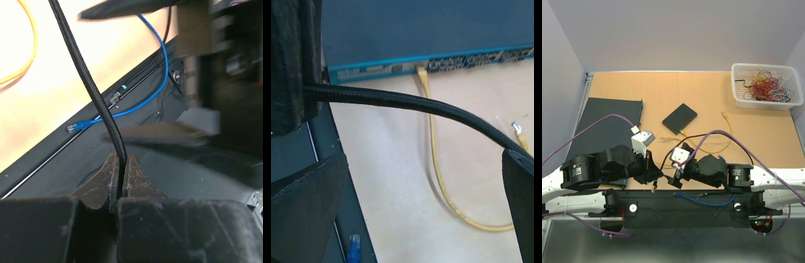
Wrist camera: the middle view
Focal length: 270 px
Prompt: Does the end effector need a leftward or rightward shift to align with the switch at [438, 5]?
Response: For the switch at [438, 5], it's right.

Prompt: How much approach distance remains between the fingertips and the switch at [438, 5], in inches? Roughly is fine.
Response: Roughly 14 inches ahead of the tips.

